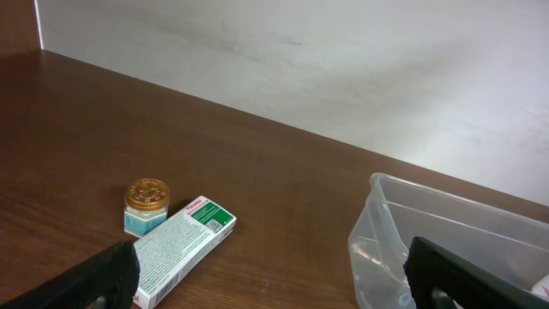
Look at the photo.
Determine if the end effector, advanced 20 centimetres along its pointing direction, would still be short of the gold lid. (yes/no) no
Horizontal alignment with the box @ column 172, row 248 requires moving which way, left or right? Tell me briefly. Confirmed: left.
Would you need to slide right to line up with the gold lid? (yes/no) no
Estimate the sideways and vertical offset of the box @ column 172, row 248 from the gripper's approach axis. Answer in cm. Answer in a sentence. It's 9.1 centimetres to the left and 11.2 centimetres down in the gripper's frame.
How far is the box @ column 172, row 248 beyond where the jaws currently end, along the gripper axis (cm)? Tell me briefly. Something like 11.5 centimetres.
